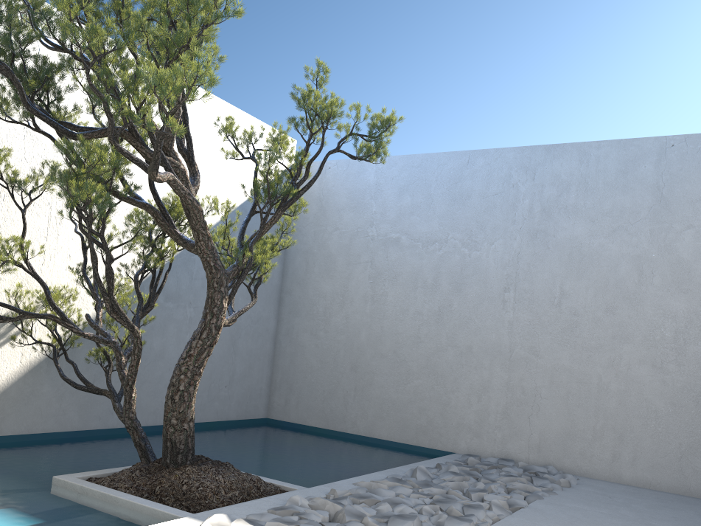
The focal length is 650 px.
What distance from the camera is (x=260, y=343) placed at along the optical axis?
6701 millimetres

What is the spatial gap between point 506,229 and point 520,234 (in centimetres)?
14

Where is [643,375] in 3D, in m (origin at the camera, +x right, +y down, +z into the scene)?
(2.28, 0.88, 5.05)

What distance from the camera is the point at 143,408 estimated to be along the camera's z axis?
538cm

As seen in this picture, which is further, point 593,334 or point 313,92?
point 593,334

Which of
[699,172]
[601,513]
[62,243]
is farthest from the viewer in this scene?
[699,172]

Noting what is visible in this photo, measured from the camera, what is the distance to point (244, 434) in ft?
19.0

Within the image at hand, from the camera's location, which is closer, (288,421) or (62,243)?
(62,243)

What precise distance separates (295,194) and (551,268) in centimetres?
267

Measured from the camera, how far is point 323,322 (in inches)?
261

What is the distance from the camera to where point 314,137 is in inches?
157

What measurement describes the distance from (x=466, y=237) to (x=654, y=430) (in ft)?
7.34

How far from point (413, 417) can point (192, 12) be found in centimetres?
427

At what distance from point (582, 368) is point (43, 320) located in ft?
13.7

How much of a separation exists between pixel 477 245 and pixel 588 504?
2543 millimetres

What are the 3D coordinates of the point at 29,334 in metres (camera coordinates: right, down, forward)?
(-2.08, 0.46, 4.18)

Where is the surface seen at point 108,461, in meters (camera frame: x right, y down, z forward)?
(-1.56, 1.28, 4.10)

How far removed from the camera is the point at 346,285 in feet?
21.5

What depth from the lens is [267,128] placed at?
22.1 feet

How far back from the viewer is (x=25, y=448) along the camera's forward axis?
425 centimetres

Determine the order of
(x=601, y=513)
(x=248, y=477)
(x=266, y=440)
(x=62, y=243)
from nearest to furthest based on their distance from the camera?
(x=248, y=477) < (x=601, y=513) < (x=62, y=243) < (x=266, y=440)

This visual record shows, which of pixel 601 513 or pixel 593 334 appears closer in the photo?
pixel 601 513

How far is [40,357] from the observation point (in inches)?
181
